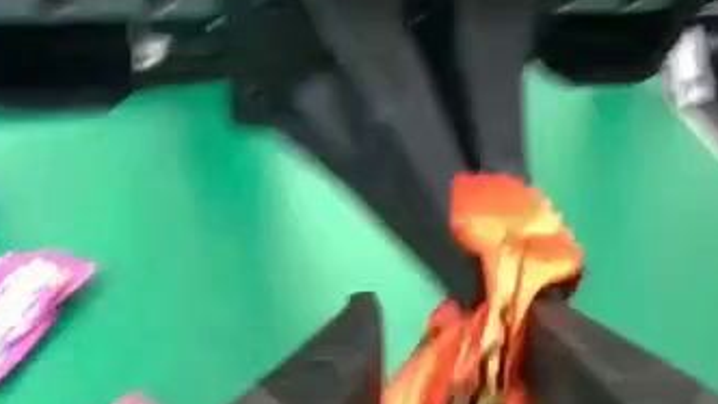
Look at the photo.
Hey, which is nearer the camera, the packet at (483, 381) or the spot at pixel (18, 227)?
the packet at (483, 381)
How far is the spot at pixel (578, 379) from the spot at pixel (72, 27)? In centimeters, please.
13.0cm
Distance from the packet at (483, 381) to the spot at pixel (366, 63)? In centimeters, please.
6.1cm
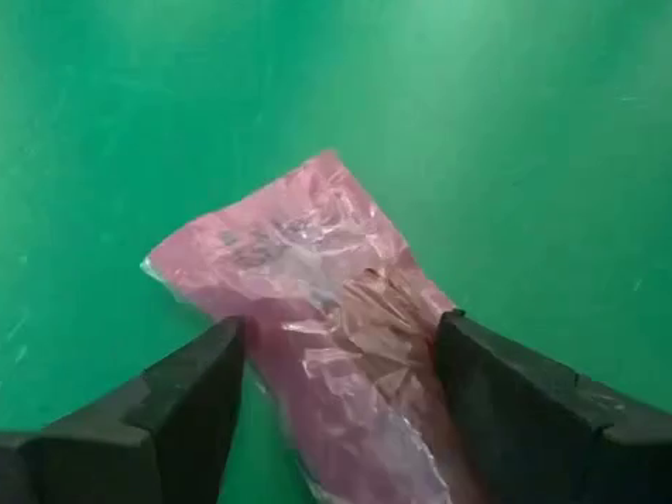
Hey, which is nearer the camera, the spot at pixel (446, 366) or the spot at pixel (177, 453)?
the spot at pixel (177, 453)
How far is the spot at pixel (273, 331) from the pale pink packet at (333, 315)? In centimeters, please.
1.4cm
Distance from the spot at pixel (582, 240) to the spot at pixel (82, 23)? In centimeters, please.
16.1cm
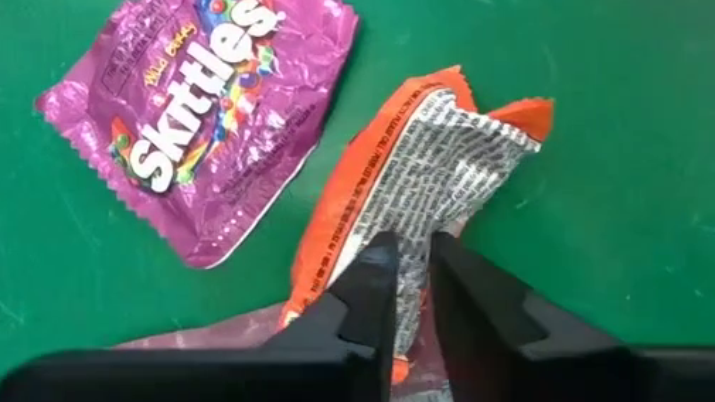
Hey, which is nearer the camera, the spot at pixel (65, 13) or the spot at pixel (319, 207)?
the spot at pixel (319, 207)
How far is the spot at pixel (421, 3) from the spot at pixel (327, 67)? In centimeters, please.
3.0cm
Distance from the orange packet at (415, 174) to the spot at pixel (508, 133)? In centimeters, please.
2.2cm
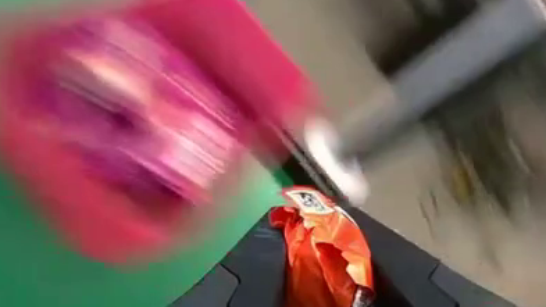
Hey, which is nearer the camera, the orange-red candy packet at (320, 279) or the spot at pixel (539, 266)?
the orange-red candy packet at (320, 279)
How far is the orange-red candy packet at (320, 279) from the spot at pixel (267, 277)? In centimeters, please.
1.0cm
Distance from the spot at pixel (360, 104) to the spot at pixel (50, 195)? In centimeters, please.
210.0cm
